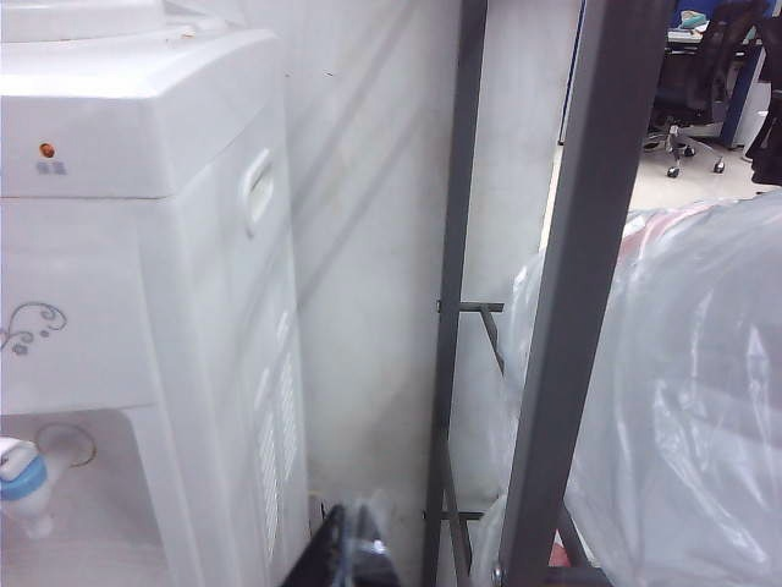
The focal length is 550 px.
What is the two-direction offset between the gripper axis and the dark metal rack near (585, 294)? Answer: 73mm right, 21mm down
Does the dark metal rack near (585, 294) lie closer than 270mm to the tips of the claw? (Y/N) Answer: Y
